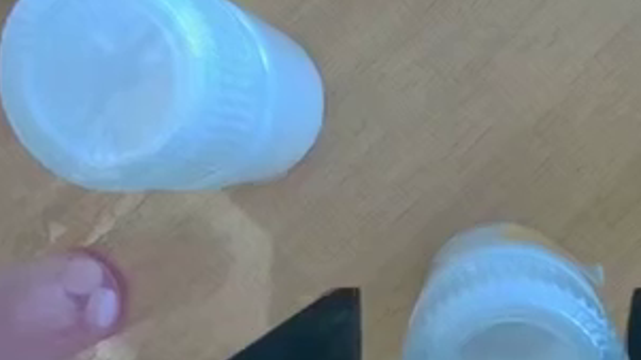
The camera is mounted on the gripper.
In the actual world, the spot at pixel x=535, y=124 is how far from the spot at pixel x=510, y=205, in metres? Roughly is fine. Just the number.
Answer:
0.02
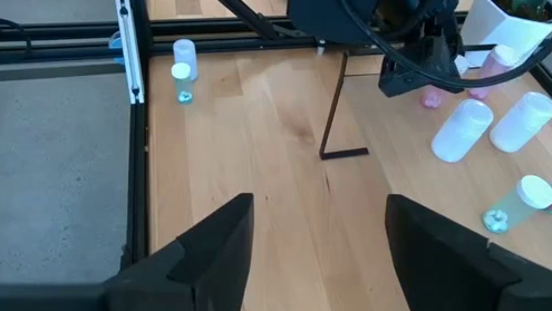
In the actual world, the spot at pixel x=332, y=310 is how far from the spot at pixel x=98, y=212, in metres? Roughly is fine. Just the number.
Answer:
1.09
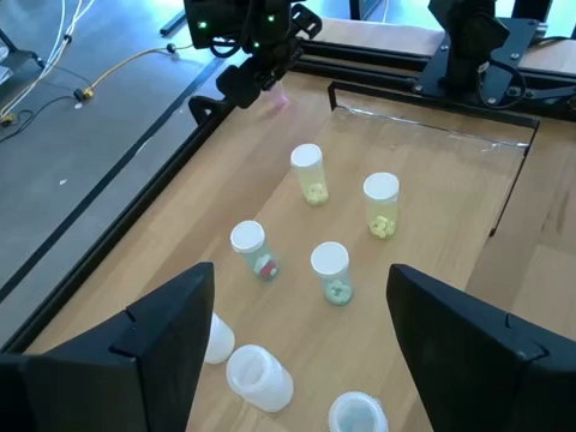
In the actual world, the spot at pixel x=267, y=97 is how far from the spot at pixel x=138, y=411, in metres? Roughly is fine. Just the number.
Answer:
0.71
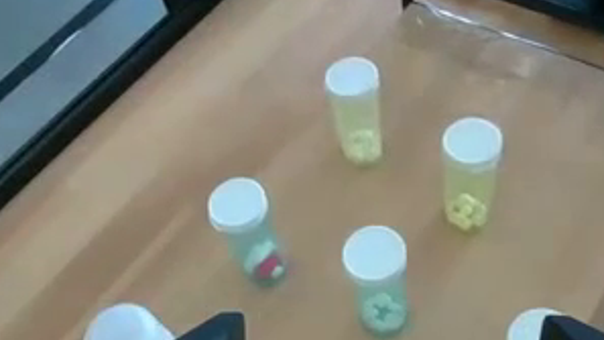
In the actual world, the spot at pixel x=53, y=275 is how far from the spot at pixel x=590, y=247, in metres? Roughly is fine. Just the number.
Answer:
0.42
